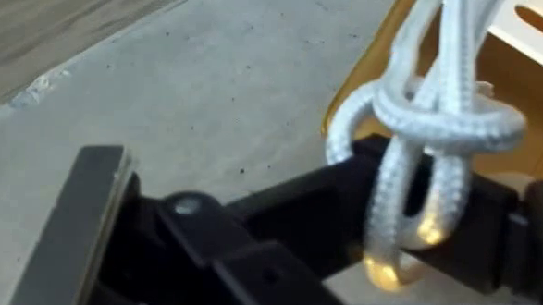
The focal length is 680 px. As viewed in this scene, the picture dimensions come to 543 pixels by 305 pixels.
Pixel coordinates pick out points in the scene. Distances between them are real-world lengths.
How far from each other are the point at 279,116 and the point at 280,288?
0.716 m

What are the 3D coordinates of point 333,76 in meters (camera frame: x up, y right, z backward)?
(0.100, 0.080, -0.885)

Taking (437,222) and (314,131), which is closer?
(437,222)

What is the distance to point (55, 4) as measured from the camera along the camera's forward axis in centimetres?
185.2

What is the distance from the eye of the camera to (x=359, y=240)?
14.9 centimetres

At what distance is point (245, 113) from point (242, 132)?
32 mm

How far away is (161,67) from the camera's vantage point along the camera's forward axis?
31.87 inches

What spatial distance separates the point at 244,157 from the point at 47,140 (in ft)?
0.686

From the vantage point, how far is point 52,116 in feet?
2.314

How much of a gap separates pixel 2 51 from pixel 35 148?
3.700 ft

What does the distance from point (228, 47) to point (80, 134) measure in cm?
25.0

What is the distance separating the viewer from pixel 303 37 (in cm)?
92.4

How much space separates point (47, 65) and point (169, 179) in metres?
1.120

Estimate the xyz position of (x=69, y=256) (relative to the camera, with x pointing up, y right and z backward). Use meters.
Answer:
(-0.016, -0.031, -0.105)

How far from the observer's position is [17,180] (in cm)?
64.0

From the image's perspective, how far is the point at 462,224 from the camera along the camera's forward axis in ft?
0.471

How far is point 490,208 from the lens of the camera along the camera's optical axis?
0.459 feet

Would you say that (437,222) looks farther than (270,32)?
No

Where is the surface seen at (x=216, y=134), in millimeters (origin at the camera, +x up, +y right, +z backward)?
(21, -62, -760)

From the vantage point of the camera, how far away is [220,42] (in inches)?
34.40
